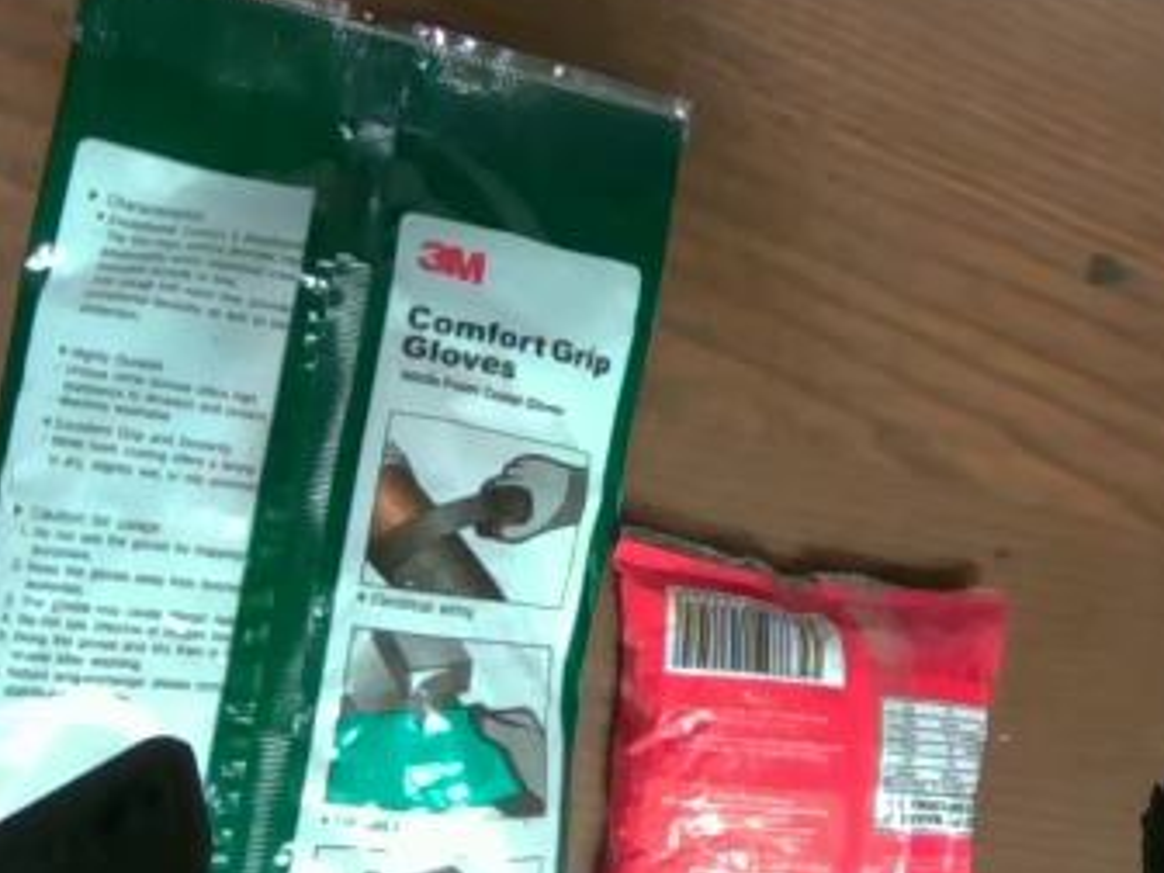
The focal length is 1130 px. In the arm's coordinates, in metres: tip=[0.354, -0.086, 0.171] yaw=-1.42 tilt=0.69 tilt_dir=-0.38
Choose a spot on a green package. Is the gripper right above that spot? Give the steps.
Green package: pixel (341, 268)
Spot straight below the gripper: (372, 650)
Gap right in the image ≈ -0.010 m
Gap up in the image ≈ 0.085 m
Image right, in the arm's axes = (cos(yaw), sin(yaw)) = (cos(-1.42), sin(-1.42)) = (0.150, -0.989)
Image up, in the arm's axes = (-sin(yaw), cos(yaw)) = (0.989, 0.150)
Move = gap right * image right + gap up * image up = -0.010 * (0.150, -0.989) + 0.085 * (0.989, 0.150) = (0.083, 0.023) m
New position = tip + move = (0.354, -0.086) + (0.083, 0.023) = (0.437, -0.063) m
Distance to move = sqrt(0.083^2 + 0.023^2) = 0.086 m
Lined up (within 0.02 m)? 0.086 >= 0.02, so no
